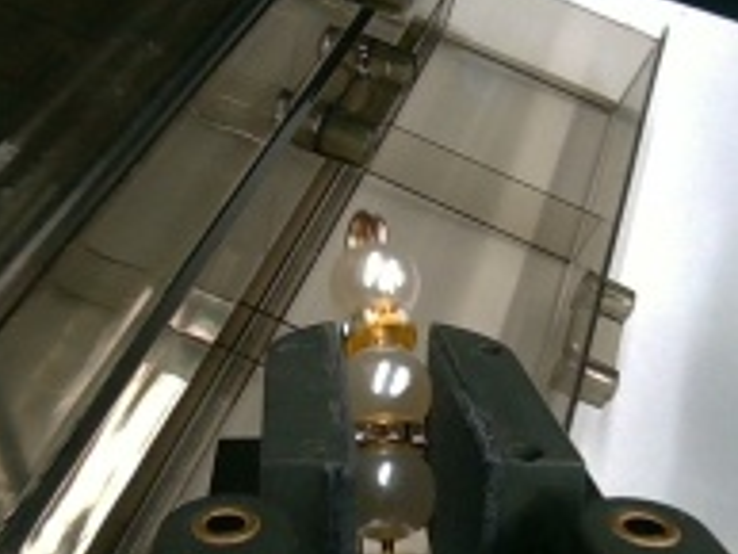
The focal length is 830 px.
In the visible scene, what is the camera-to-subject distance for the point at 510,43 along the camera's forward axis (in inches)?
10.63

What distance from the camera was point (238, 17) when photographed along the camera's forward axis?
0.096 metres

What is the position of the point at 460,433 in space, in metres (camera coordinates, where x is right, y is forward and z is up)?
(0.009, 0.086, -0.016)

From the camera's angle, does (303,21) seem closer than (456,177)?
Yes

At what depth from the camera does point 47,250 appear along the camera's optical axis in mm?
69

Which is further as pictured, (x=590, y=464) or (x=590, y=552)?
(x=590, y=464)

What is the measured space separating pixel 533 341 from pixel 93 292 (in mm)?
143

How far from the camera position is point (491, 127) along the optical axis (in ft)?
0.832

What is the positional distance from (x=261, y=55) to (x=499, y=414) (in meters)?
0.055

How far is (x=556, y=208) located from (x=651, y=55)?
0.057 m

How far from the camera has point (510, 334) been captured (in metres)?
0.207

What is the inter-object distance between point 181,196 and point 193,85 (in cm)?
1.5

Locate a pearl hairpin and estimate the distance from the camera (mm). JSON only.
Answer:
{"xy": [380, 387], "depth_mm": 99}

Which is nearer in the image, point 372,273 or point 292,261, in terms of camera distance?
point 372,273

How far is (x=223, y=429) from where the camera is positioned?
6.92 inches

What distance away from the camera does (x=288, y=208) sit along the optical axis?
16.6 cm

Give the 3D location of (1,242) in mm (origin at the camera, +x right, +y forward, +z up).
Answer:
(-31, 68, 3)

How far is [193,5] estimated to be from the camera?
9.4 cm

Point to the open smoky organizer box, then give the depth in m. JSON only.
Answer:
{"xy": [533, 173], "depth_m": 0.245}
